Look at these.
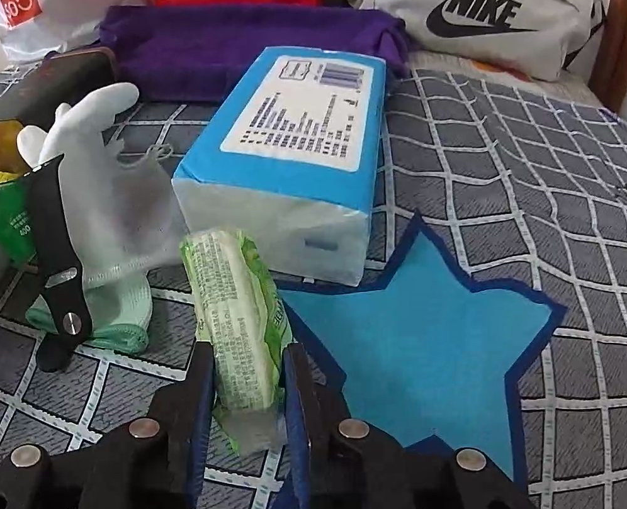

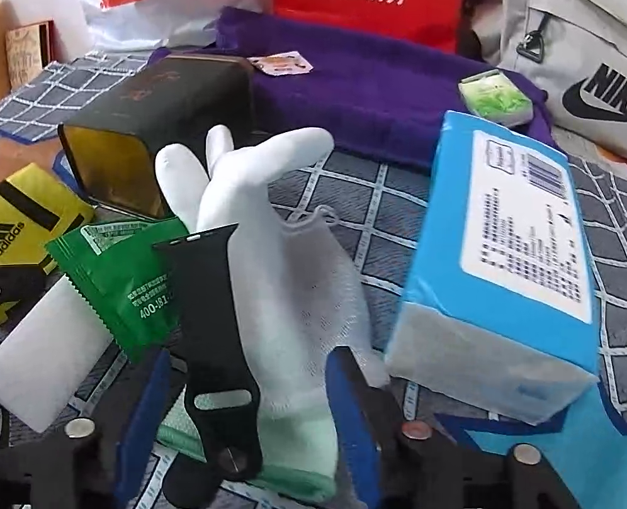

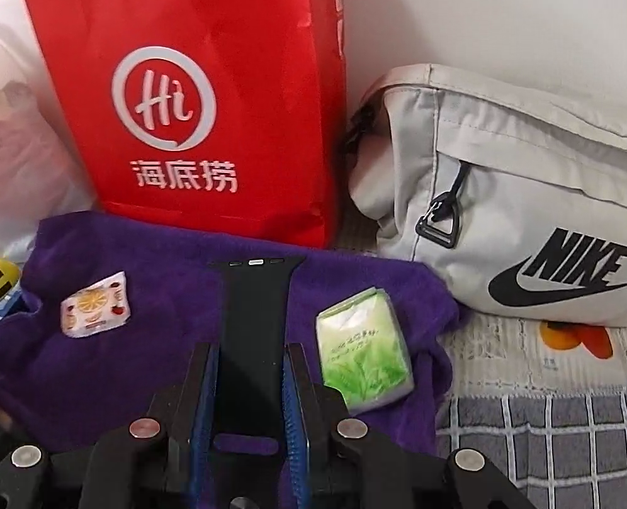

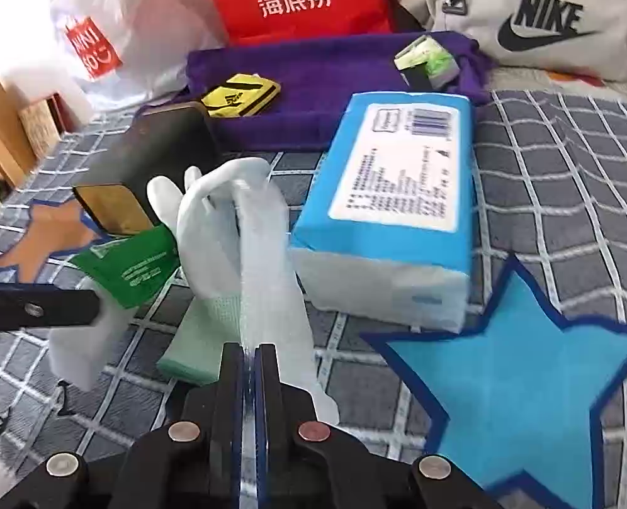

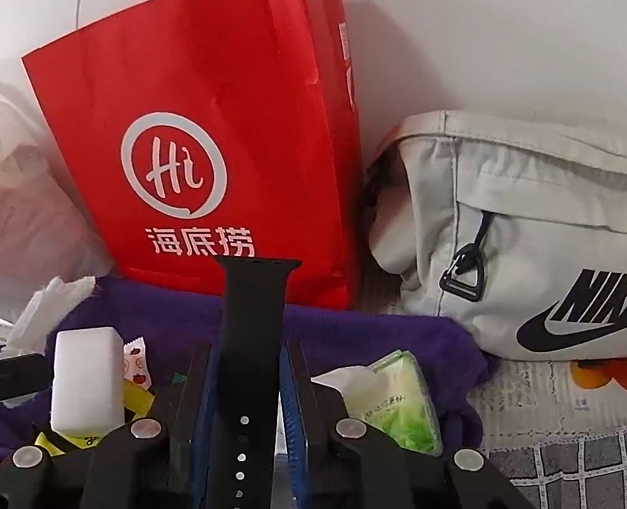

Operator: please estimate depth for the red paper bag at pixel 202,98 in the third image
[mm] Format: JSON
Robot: {"answer_mm": 241}
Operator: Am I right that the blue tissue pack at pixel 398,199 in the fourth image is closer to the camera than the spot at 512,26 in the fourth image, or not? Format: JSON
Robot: {"answer": true}
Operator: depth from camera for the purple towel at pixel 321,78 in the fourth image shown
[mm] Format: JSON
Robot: {"answer_mm": 424}
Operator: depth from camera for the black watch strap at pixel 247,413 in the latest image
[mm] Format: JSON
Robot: {"answer_mm": 112}
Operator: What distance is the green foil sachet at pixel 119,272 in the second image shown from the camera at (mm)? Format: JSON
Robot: {"answer_mm": 121}
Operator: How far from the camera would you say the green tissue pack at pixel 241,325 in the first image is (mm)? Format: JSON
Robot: {"answer_mm": 121}
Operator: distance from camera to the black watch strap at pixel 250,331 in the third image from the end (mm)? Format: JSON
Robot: {"answer_mm": 122}
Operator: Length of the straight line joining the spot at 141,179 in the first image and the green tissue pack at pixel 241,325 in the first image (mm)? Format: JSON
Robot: {"answer_mm": 167}
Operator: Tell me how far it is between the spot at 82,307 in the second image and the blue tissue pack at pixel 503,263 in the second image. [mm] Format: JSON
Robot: {"answer_mm": 159}
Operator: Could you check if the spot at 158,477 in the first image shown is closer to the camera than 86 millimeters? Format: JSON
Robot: {"answer": true}
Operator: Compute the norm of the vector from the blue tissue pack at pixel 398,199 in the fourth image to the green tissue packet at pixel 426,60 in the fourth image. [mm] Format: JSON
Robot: {"answer_mm": 244}
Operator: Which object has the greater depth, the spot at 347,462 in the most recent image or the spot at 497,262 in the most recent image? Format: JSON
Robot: {"answer": "spot at 497,262 in the most recent image"}
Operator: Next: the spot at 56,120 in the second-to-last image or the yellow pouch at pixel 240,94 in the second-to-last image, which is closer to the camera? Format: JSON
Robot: {"answer": "yellow pouch at pixel 240,94 in the second-to-last image"}
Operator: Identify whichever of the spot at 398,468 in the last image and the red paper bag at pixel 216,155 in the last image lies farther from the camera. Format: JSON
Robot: {"answer": "red paper bag at pixel 216,155 in the last image"}
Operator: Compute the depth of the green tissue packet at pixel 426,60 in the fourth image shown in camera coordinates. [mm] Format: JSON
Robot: {"answer_mm": 350}
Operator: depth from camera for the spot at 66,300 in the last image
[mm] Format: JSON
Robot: {"answer_mm": 183}
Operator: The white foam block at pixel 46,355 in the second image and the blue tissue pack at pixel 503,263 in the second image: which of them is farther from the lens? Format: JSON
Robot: {"answer": "blue tissue pack"}
